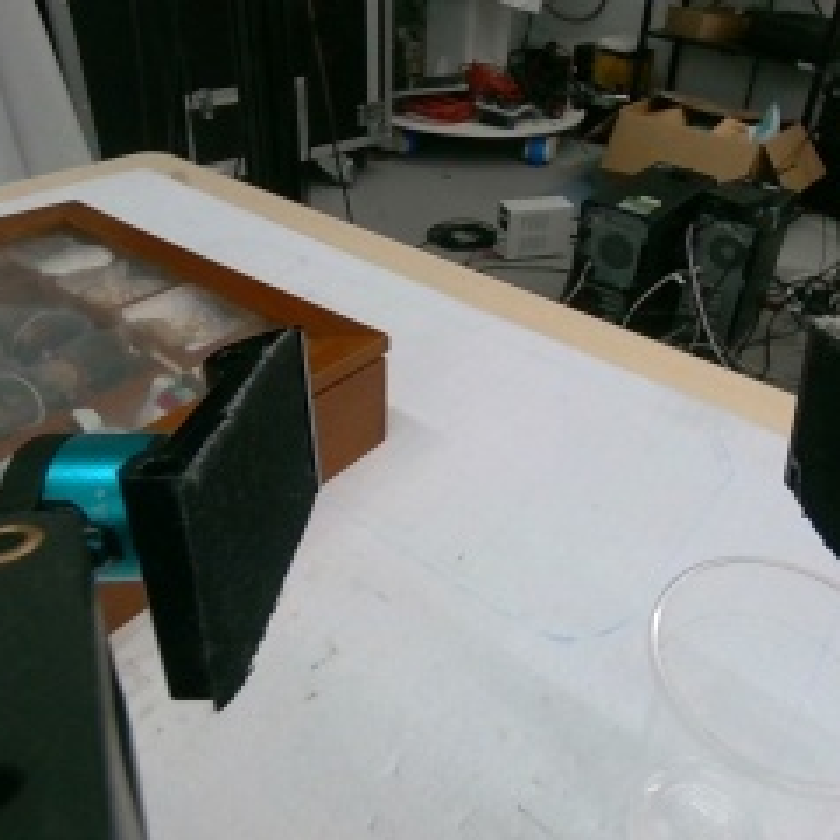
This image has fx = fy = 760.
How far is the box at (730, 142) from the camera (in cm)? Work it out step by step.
Actual span ~ 64.1 cm
Edges: (613, 131), (812, 150)
Span in pixels = sqrt((812 - 613)**2 + (150 - 131)**2) = 200 px
Distance from the camera = focal length * actual span / span in pixels = 760 * 64.1 / 200 = 243.6 cm
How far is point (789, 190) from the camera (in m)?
1.819
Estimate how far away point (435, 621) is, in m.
0.307
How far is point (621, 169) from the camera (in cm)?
259.4
